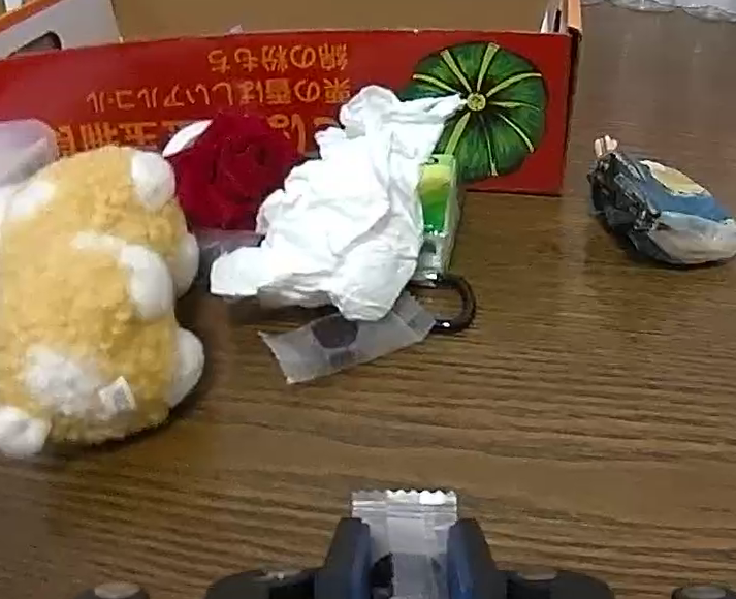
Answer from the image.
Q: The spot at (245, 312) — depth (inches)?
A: Roughly 10.3 inches
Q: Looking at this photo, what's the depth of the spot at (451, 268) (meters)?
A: Roughly 0.274 meters
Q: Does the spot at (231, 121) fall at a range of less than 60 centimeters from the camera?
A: Yes
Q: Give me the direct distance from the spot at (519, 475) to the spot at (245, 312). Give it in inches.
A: Roughly 4.5 inches
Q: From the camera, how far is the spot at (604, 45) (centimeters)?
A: Roughly 50.8 centimeters
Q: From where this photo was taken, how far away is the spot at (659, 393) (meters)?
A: Roughly 0.212 meters
